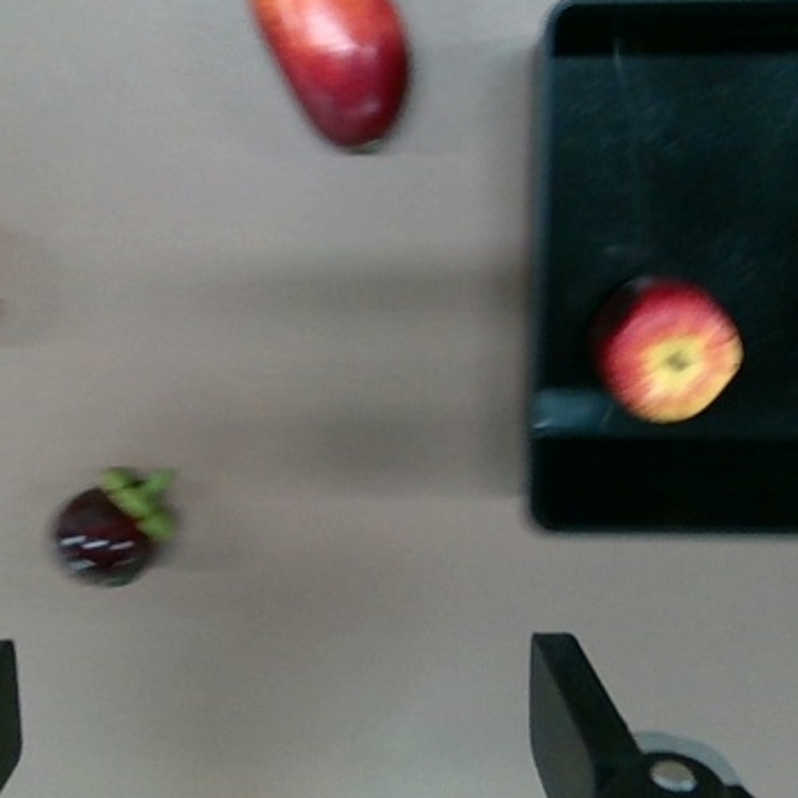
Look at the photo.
From the camera's view, to reach the oblong red-yellow fruit at <323, 10>, which way must the apple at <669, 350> travel horizontally?
Left.
To be placed on the oblong red-yellow fruit at <323, 10>, does the apple have to go down or up in the frame?
Up.
Based on the image, is the apple more than 3 centimeters across?
Yes.
